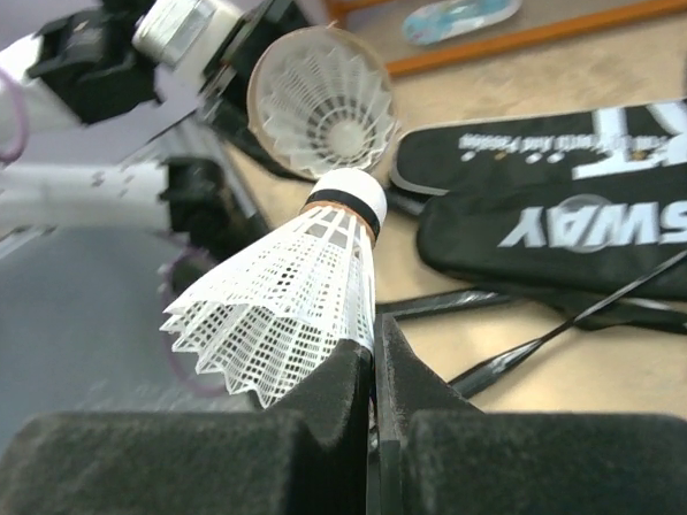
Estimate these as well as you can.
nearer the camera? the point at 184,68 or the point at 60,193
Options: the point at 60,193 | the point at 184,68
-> the point at 184,68
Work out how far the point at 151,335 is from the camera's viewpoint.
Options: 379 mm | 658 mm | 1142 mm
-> 658 mm
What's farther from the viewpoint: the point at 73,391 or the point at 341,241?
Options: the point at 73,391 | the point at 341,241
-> the point at 73,391
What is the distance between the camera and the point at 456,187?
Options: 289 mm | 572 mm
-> 572 mm
